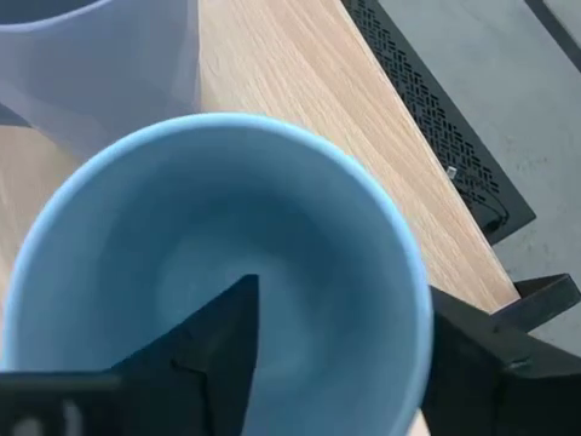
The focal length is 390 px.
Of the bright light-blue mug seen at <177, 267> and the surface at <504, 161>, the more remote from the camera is the surface at <504, 161>.
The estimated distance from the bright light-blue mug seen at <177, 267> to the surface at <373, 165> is 10.5 centimetres.
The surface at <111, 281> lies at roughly 10.7 centimetres from the camera.
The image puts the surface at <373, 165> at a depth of 19.2 centimetres.
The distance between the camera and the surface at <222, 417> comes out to 6.7 centimetres.
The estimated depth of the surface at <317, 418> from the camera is 10.2 centimetres.
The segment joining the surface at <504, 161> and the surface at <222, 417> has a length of 152.6 centimetres.
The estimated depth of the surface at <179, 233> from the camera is 13.3 centimetres.
